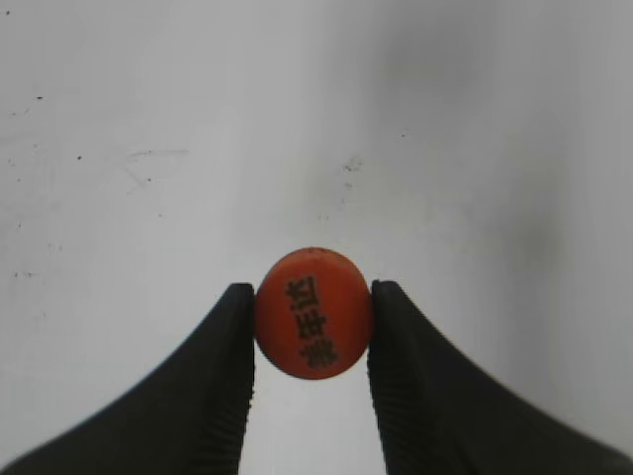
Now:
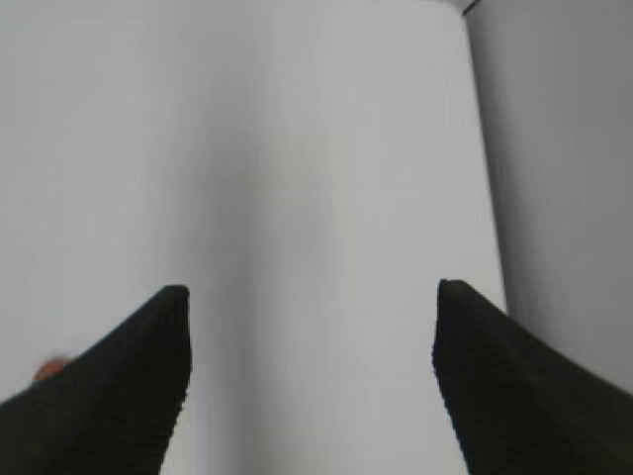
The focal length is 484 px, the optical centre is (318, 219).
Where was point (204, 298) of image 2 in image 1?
[535, 146]
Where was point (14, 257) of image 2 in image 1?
[256, 48]
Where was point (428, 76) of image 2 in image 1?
out of view
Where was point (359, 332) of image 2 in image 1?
out of view
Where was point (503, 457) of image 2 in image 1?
on the gripper
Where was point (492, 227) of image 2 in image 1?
out of view
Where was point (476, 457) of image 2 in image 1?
on the gripper
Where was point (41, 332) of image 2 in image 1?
[285, 166]
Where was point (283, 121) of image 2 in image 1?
out of view
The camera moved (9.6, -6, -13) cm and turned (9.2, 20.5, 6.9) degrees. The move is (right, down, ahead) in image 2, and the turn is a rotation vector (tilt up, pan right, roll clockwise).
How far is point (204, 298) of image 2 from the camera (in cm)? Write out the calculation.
Match in image 1: (535, 146)
Lens distortion: small
With the camera's turn undone = (535, 146) rotated by (-9.2, -20.5, -6.9) degrees = (343, 214)
Shift in x = 343 - 204 = 139 px
Pixels from centre = 343 - 318 = 25 px
Depth = (focal length * move right - pixels from centre * move ahead) / shift = (484 * 9.6 - 25 * (-13)) / 139 = (4646.4 - (-325)) / 139 = 4971.4 / 139 = 35.8 cm
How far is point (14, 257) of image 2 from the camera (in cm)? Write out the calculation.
Match in image 1: (256, 48)
Lens distortion: small
With the camera's turn undone = (256, 48) rotated by (-9.2, -20.5, -6.9) degrees = (52, 137)
Shift in y = 137 - 257 = -120 px
Pixels from centre = 137 - 219 = -82 px
Depth = (focal length * move down - pixels from centre * move ahead) / shift = (484 * (-6) - (-82) * (-13)) / (-120) = (-2904 - 1066) / (-120) = -3970 / (-120) = 33.1 cm
